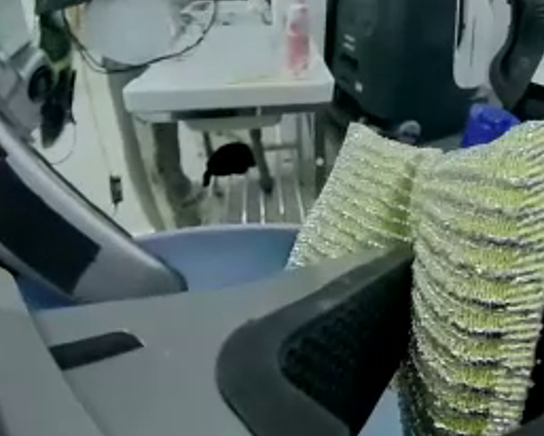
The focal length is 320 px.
Estimate the camera's range to the spot at x=204, y=180. Use inches. Number only.
Answer:
56.3
How far away does the spot at x=155, y=60 sit from the point where this was shot, in inches? Number only.
Answer:
34.7
What depth does the camera see the spot at x=147, y=70 at, in inches? Number only.
Answer:
32.4
Okay, how far behind the spot at x=212, y=100 does the spot at x=392, y=62 sit, in inches? Number only.
Answer:
14.6
Distance, the spot at x=155, y=60 to the spot at x=147, y=70, in inches? Number only.
Answer:
3.2
